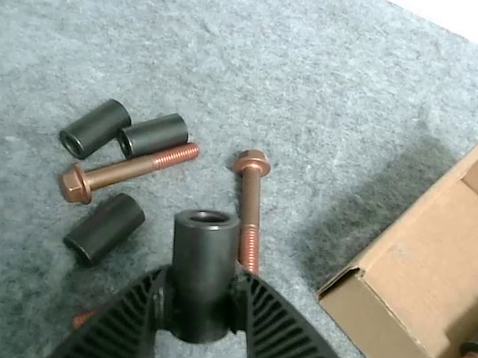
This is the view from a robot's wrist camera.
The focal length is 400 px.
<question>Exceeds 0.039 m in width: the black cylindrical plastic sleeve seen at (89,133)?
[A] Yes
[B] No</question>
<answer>[B]</answer>
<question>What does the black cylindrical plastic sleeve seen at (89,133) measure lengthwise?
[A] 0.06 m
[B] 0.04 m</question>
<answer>[B]</answer>
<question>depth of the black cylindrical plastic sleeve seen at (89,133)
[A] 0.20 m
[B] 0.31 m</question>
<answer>[A]</answer>
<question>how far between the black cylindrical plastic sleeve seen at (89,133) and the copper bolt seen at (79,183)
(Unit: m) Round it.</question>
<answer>0.03 m</answer>
